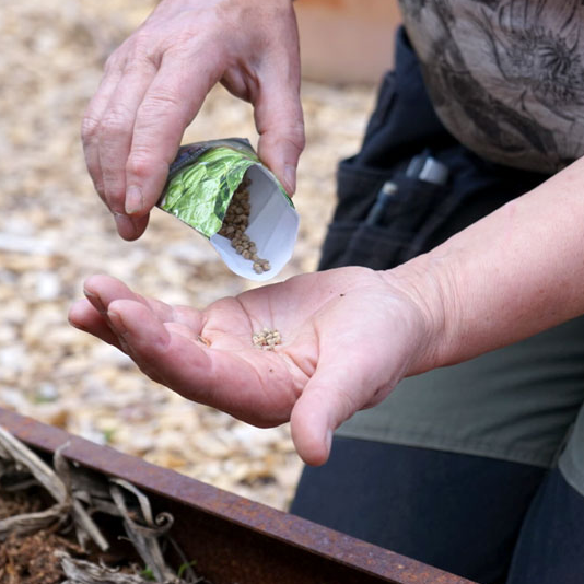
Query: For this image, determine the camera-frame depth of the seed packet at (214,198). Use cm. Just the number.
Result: 64.0
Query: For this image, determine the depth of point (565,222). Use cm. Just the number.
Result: 61.0
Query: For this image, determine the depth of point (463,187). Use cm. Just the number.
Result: 78.8
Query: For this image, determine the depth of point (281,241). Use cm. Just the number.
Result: 67.6
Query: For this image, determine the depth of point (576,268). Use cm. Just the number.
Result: 60.9
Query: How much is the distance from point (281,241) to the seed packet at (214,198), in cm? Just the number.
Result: 4.9
